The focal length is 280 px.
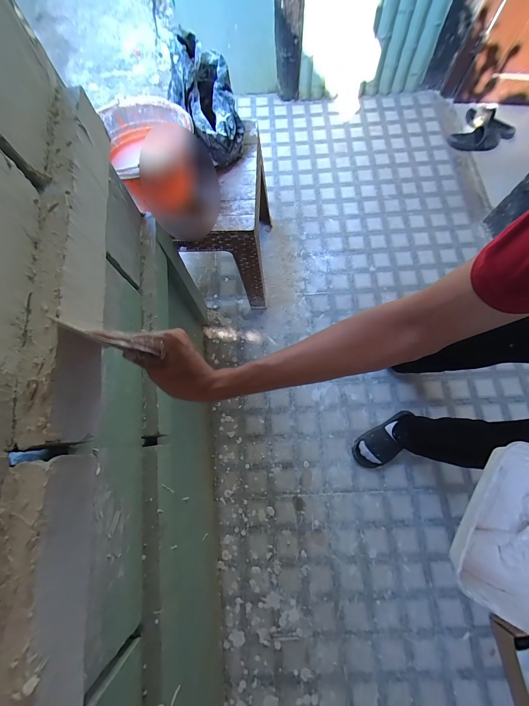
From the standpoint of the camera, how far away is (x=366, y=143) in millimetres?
1522

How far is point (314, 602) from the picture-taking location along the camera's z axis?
0.91m

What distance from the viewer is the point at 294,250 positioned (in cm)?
132.7

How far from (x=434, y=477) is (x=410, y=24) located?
1870 millimetres

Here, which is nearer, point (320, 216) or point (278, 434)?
point (278, 434)

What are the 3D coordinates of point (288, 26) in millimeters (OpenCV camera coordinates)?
(106, -1425, 1232)

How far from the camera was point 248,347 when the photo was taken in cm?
117.9

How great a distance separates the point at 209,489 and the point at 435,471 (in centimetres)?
81.2

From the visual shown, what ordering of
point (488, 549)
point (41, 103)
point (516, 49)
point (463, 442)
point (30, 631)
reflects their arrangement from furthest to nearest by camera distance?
point (516, 49) → point (463, 442) → point (41, 103) → point (488, 549) → point (30, 631)

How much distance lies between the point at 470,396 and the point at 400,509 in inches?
19.99

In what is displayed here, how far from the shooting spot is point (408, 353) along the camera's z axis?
327 millimetres

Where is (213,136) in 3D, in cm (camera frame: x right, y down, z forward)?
(-13.8, -58.9, 76.6)

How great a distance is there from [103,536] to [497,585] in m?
0.50

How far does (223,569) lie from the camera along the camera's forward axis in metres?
0.95

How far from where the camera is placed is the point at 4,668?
8.97 inches

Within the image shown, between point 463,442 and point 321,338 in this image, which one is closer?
point 321,338

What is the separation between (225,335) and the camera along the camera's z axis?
1.19m

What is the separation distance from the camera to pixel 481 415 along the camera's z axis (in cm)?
106.7

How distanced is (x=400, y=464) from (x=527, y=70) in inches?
75.42

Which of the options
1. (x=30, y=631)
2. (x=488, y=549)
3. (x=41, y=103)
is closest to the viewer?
(x=30, y=631)

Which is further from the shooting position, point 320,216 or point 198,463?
point 320,216

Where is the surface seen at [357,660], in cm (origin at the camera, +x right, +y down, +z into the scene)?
(28.3, 94.0, 86.3)

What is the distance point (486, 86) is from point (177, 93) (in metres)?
1.67
